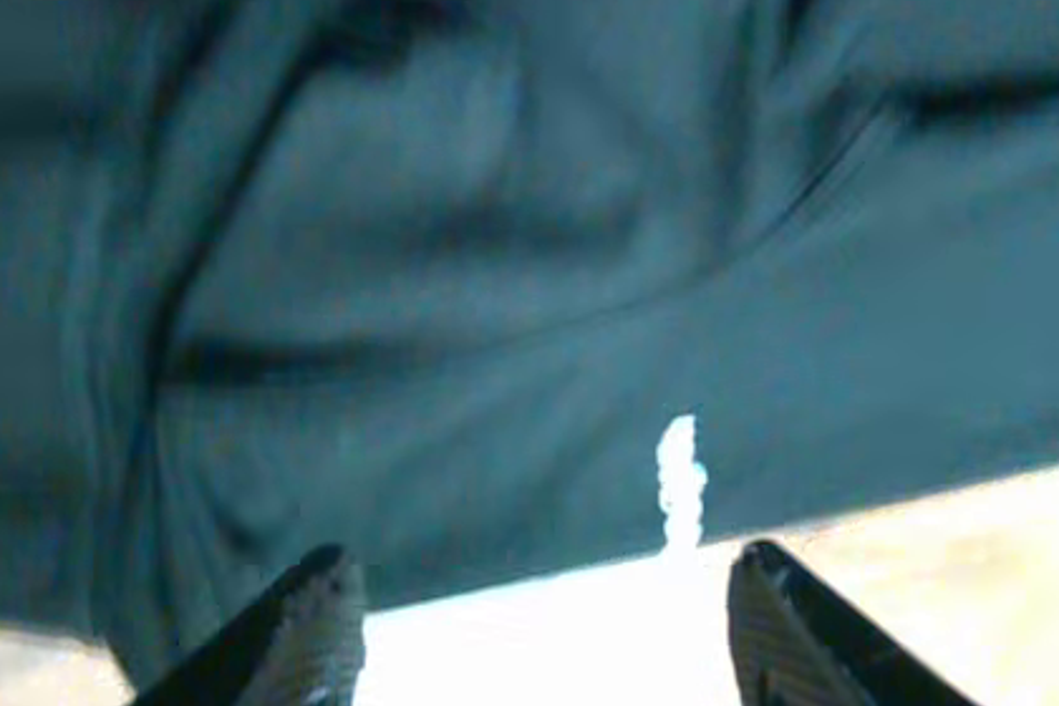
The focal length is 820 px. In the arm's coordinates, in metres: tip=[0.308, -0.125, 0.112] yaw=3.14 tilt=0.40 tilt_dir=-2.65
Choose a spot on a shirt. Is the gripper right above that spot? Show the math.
Shirt: pixel (495, 218)
Spot straight below the gripper: (376, 305)
Offset right in the image ≈ 0.031 m
Offset up in the image ≈ 0.021 m
Image right, in the arm's axes = (cos(yaw), sin(yaw)) = (cos(3.14), sin(3.14)) = (-1.000, 0.002)
Image up, in the arm's axes = (-sin(yaw), cos(yaw)) = (-0.002, -1.000)
Move = offset right * image right + offset up * image up = 0.031 * (-1.000, 0.002) + 0.021 * (-0.002, -1.000) = (-0.031, -0.021) m
Goal = tip + move = (0.308, -0.125) + (-0.031, -0.021) = (0.277, -0.146) m
Distance to move = sqrt((-0.031)^2 + (-0.021)^2) = 0.037 m
Lined up (within 0.02 m)? 0.037 >= 0.02, so no
